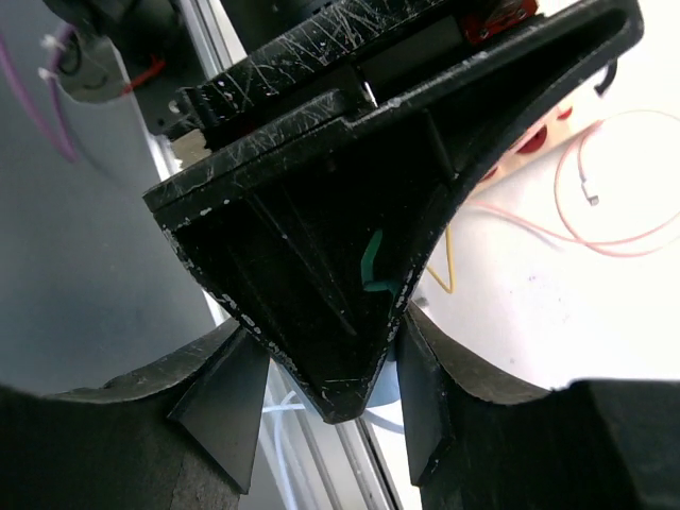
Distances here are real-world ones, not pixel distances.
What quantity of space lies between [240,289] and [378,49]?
64mm

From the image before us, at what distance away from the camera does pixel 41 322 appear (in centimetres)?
40.6

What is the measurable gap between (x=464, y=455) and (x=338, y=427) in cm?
34.7

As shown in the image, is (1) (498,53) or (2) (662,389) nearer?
(2) (662,389)

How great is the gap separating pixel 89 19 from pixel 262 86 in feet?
0.958

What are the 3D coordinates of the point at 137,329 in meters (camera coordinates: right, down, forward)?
(-0.202, 0.074, 0.397)

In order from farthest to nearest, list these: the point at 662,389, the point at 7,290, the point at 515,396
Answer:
the point at 7,290 > the point at 515,396 > the point at 662,389

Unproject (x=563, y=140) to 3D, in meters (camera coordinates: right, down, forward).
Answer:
(0.177, -0.092, 0.340)

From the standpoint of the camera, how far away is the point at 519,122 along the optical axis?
0.077 meters

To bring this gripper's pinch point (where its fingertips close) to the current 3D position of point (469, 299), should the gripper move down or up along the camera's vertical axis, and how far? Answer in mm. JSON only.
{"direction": "down", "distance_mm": 22}

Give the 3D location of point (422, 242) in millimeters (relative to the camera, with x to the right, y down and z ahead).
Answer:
(17, -2, 95)

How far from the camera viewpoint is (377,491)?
1.230 feet

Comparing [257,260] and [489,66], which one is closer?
[489,66]

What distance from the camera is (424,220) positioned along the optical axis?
0.307ft

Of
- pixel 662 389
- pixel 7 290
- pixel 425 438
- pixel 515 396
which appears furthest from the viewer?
pixel 7 290

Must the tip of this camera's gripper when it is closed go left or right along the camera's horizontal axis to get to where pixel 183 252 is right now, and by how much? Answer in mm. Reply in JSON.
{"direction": "left", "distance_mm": 32}

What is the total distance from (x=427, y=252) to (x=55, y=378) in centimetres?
45.0

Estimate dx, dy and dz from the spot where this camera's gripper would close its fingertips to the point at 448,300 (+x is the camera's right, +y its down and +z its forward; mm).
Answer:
(95, 24, 224)

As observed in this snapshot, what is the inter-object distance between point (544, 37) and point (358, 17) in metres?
0.037

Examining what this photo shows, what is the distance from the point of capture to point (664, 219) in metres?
0.358

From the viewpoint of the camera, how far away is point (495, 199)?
0.371 metres

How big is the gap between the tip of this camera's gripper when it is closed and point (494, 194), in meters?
0.269

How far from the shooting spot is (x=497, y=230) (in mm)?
370

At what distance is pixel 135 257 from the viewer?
39.8 cm

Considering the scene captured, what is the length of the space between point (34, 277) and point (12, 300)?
1.29 inches

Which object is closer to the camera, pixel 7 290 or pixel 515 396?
pixel 515 396

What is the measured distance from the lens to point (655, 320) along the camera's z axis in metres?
0.358
